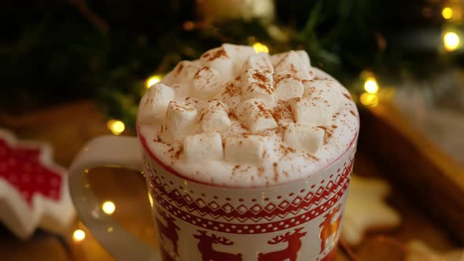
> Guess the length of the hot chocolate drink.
About 8.1 cm.
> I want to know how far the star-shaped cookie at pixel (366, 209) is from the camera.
About 42.4 cm.
